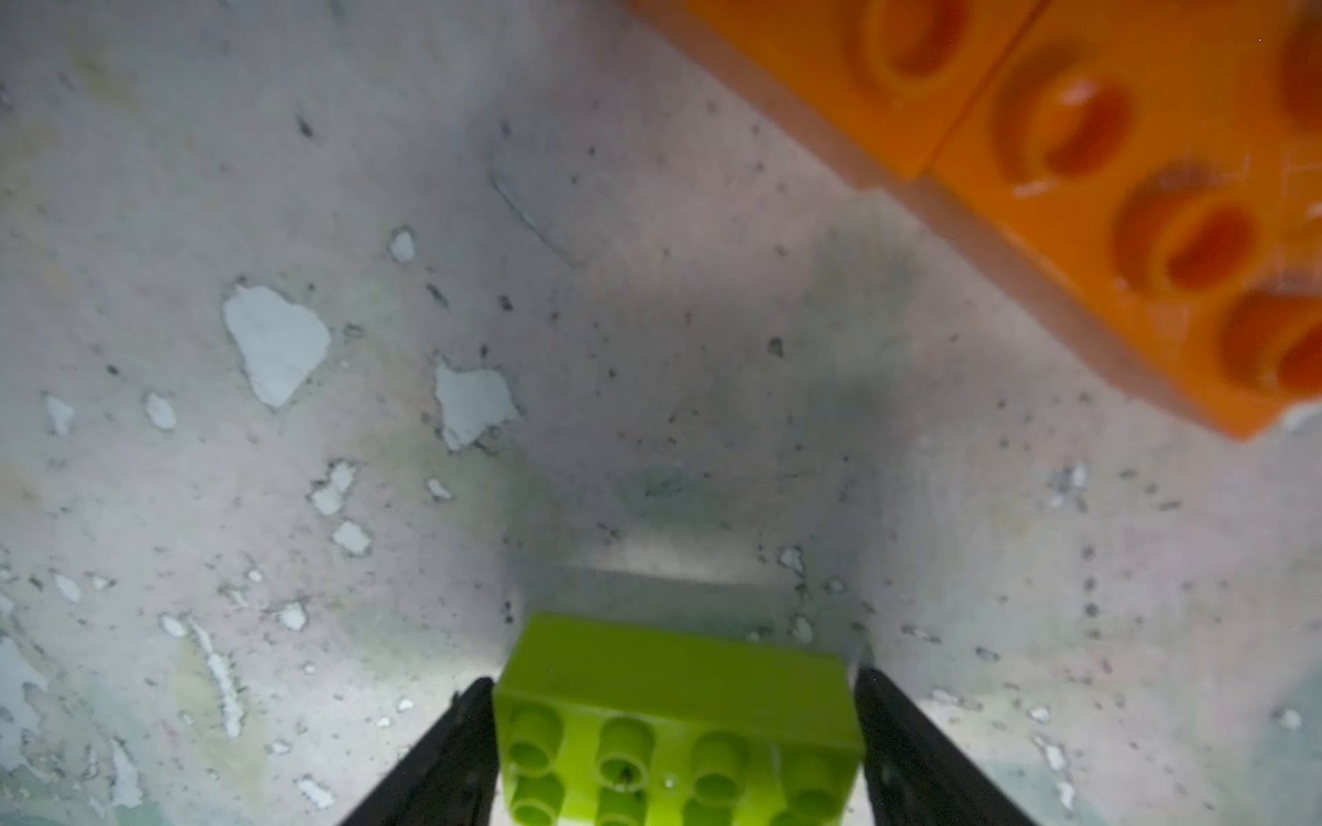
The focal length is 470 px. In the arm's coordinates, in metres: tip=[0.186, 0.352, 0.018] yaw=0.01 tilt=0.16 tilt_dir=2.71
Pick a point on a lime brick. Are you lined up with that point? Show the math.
Lime brick: at (680, 715)
Going straight down, the gripper lands at: (670, 691)
Error right in the picture ≈ 0.003 m
Error up in the picture ≈ 0.011 m (measured in the arm's xy plane; from this camera angle, the point appears below the landing spot)
Picture right, in the arm's axes = (cos(yaw), sin(yaw)) = (cos(0.01), sin(0.01)) = (1.000, 0.010)
Picture up, in the arm's axes = (-sin(yaw), cos(yaw)) = (-0.010, 1.000)
Move = error right × picture right + error up × picture up = 0.003 × (1.000, 0.010) + 0.011 × (-0.010, 1.000) = (0.003, 0.011) m
New position = tip + move = (0.186, 0.352) + (0.003, 0.011) = (0.189, 0.363) m
Distance to move = √(0.003² + 0.011²) = 0.011 m
Lined up (within 0.02 m)? 0.011 < 0.02, so yes
